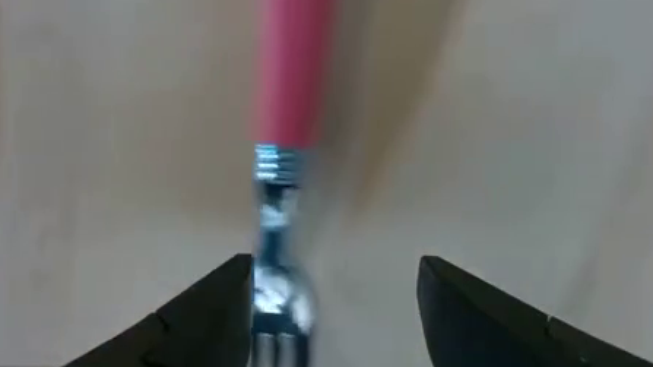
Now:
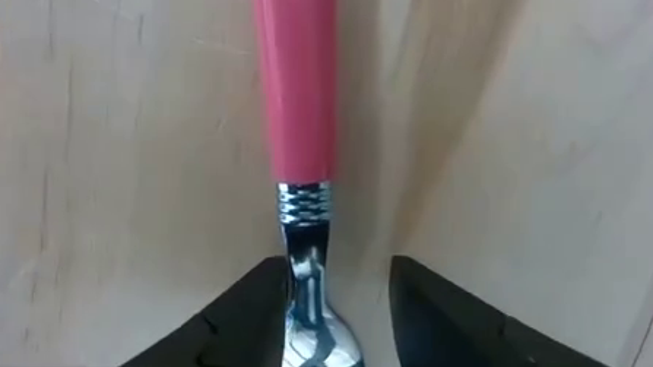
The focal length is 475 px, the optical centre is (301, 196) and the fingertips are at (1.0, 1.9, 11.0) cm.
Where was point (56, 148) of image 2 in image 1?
[52, 114]
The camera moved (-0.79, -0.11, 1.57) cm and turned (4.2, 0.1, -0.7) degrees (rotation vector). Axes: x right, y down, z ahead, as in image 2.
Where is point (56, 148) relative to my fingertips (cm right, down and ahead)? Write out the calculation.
In image 1: (52, 114)
Lens distortion: small
Corrected for the turn = (52, 114) rotated by (-4.2, -0.1, 0.7) degrees = (54, 146)
Disparity in x = 54 - 56 = -2 px, too small to triangulate
Depth by eye ~ 9.2 cm
Right of the camera = (x - centre x) * depth / focal length = (56 - 301) * 9.2 / 475 = -4.7 cm
Down from the camera = (y - centre y) * depth / focal length = (148 - 196) * 9.2 / 475 = -0.9 cm
Offset = (right, down, depth) - fingertips = (-4.7, -0.9, 9.2) - (1.0, 1.9, 11.0) = (-5.7, -2.8, -1.8) cm
Between the fingers? no
